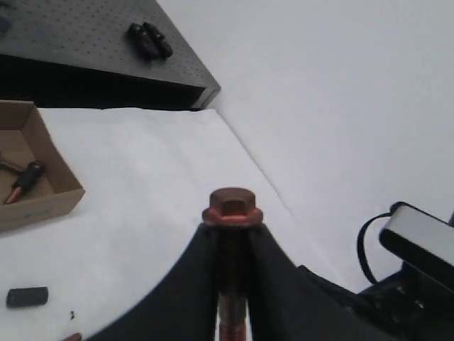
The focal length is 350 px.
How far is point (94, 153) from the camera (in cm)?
54.7
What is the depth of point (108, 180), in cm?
52.9
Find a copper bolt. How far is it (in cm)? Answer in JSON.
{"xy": [233, 209], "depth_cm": 10.5}
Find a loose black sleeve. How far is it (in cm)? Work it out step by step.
Pixel: (26, 296)
Edges: (26, 287), (27, 307)
Apparent size = √((27 - 26)² + (307 - 287)²) = 20 px
True size ≈ 1.9 cm
Depth = focal length × true size / apparent size = 350 × 1.9 / 20 = 33.2 cm
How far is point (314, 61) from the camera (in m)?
0.775
